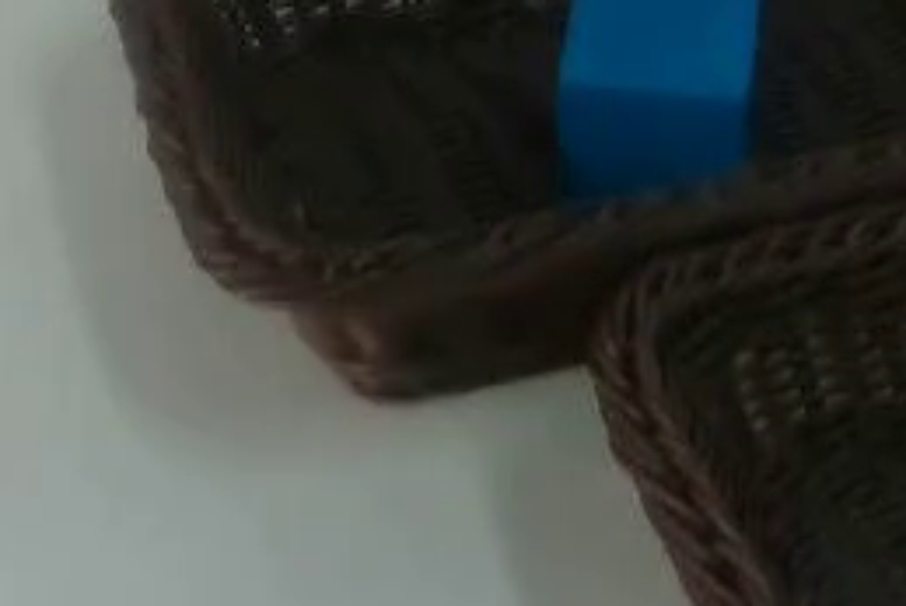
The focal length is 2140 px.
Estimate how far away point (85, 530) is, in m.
0.54
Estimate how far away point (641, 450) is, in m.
0.47
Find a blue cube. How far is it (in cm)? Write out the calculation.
Pixel: (655, 61)
Edges: (560, 75), (748, 90)
Span in pixels = √((748 - 560)² + (90 - 75)²) = 189 px
True span ≈ 4.8 cm
Distance from the camera = focal length · true span / span in pixels = 2140 · 4.8 / 189 = 54.3 cm
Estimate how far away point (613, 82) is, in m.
0.55
